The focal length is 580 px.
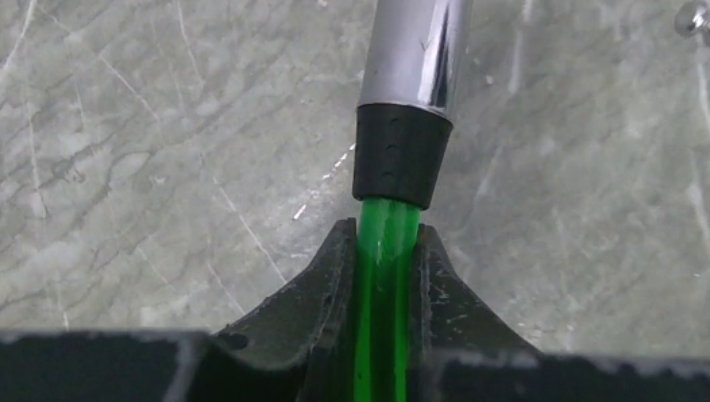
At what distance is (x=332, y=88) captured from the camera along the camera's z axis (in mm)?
238

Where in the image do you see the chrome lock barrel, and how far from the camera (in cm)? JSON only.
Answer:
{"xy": [417, 30], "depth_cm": 12.0}

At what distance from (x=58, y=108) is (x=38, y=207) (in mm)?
42

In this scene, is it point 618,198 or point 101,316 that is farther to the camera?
point 101,316

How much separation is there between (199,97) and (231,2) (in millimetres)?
41

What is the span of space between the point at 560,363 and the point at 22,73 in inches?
10.59

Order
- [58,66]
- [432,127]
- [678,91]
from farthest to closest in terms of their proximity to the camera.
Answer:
[58,66] → [678,91] → [432,127]

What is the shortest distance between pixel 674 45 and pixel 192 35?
19.7 centimetres

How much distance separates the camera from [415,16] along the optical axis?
0.394 ft

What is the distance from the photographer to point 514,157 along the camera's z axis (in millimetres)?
235

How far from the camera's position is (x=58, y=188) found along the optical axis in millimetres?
255

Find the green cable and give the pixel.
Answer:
(385, 288)

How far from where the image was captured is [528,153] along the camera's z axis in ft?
0.769

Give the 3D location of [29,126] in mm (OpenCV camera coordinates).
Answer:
(-133, -31, 253)

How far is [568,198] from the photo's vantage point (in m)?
0.235

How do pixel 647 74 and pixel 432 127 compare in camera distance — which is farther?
pixel 647 74

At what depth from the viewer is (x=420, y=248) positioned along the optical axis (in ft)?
0.397

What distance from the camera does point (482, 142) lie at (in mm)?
235

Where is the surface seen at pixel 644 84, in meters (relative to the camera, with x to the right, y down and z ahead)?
(0.119, -0.048, 0.226)
